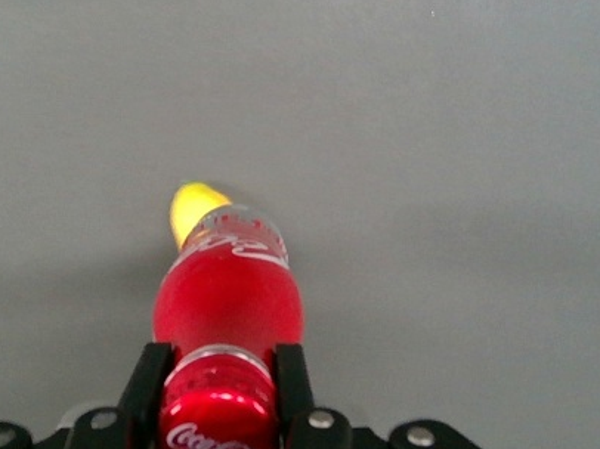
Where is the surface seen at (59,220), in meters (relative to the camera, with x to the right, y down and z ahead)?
(-0.196, -0.003, 0.451)

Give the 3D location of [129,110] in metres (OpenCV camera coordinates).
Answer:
(-0.135, -0.090, 0.435)

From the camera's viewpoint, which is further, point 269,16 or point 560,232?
point 560,232

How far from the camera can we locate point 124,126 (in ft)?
1.436

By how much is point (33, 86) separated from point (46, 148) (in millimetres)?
50

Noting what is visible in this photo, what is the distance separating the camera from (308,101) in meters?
0.441

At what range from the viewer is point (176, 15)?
0.422 meters

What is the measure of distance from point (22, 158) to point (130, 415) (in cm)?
38.7

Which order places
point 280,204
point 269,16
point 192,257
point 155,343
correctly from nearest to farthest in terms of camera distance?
point 155,343, point 192,257, point 269,16, point 280,204

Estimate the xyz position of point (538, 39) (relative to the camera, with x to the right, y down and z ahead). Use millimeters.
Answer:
(181, -142, 440)

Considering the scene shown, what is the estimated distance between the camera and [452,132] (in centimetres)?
45.1

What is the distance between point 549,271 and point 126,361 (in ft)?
1.165

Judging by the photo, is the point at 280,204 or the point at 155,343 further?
the point at 280,204

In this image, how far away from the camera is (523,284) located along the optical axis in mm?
481

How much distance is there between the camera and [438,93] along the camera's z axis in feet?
1.459

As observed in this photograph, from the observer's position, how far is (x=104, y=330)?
0.473 m

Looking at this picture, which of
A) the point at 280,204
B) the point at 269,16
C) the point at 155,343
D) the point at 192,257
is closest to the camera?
the point at 155,343

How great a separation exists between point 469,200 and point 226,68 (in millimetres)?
218

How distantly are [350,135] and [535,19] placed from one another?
0.538ft

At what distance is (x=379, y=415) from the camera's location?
0.499 metres

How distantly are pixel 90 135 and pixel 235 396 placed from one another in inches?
14.64

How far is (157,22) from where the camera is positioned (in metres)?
0.422
